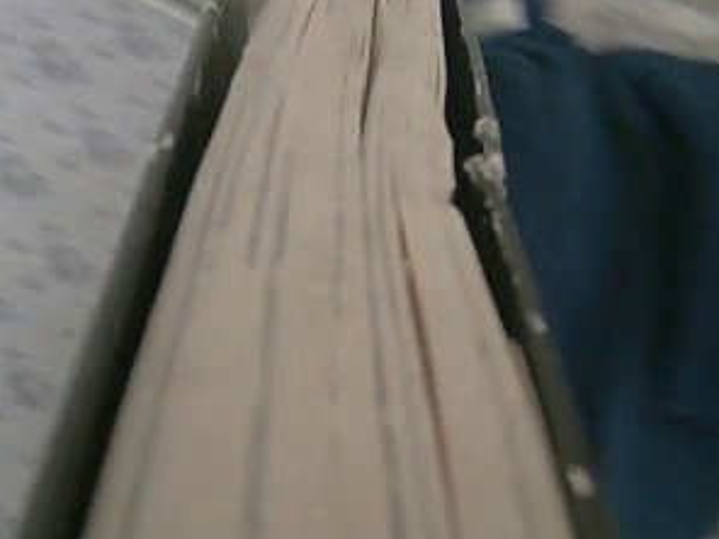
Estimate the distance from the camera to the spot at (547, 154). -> 35.7 cm
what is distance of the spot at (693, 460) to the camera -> 30.8 cm
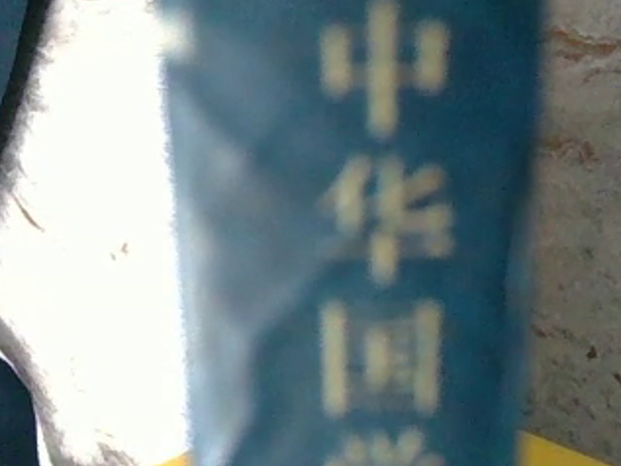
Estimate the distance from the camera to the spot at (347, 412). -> 4.8 cm
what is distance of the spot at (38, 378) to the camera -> 27.1 cm
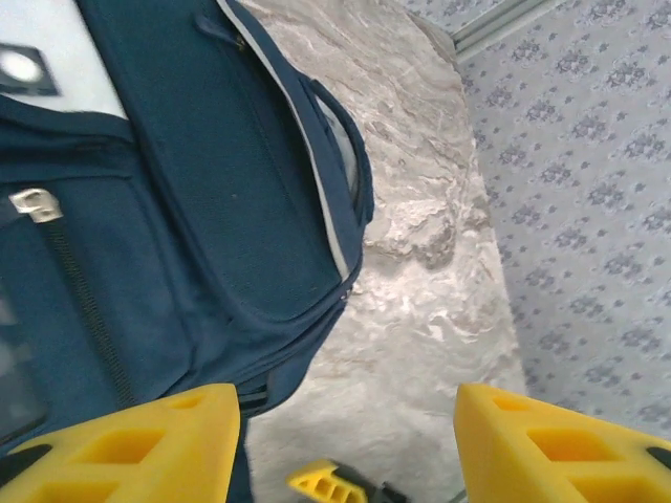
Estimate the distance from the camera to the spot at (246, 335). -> 23.3 cm
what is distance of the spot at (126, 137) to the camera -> 20.3 cm
